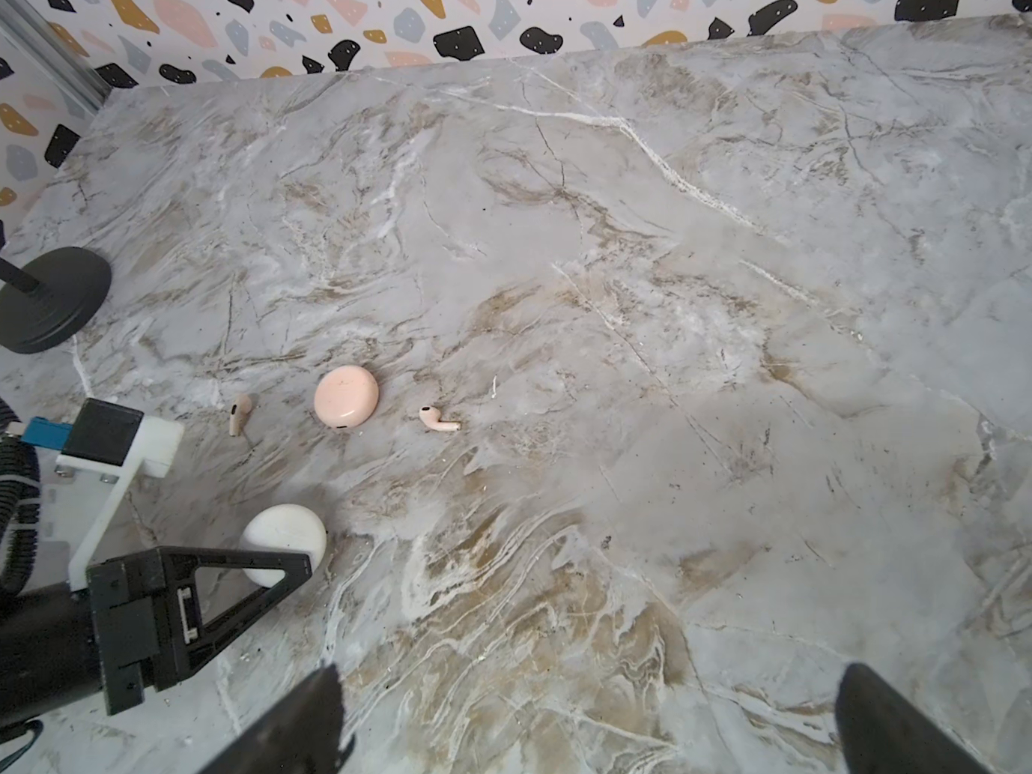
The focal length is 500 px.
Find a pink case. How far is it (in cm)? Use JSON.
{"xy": [347, 396], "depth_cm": 39.1}
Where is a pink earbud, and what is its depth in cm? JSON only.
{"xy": [433, 420], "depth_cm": 38.8}
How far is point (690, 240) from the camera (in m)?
0.429
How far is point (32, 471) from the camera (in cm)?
26.3
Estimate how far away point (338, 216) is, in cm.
50.7
